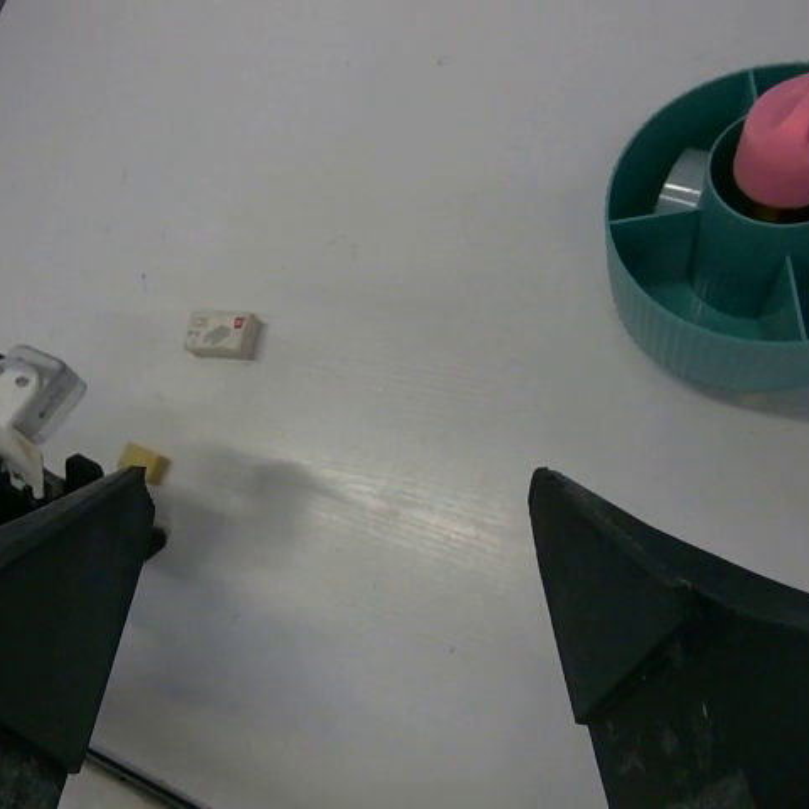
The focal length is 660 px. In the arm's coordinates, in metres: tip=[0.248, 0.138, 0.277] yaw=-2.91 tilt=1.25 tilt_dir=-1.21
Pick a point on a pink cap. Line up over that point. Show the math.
Pink cap: at (808, 127)
Going straight down, the gripper lands at: (522, 583)
Error right in the image ~ 0.141 m
Error up in the image ~ 0.144 m
Image right, in the arm's axes = (cos(yaw), sin(yaw)) = (cos(-2.91), sin(-2.91)) = (-0.973, -0.230)
Image up, in the arm's axes = (-sin(yaw), cos(yaw)) = (0.230, -0.973)
Move = error right * image right + error up * image up = 0.141 * (-0.973, -0.230) + 0.144 * (0.230, -0.973) = (-0.104, -0.173) m
Target = tip + move = (0.248, 0.138) + (-0.104, -0.173) = (0.144, -0.035) m
Length of the move = sqrt((-0.104)**2 + (-0.173)**2) = 0.202 m
Lined up before moving (within 0.02 m)? 0.202 >= 0.02, so no
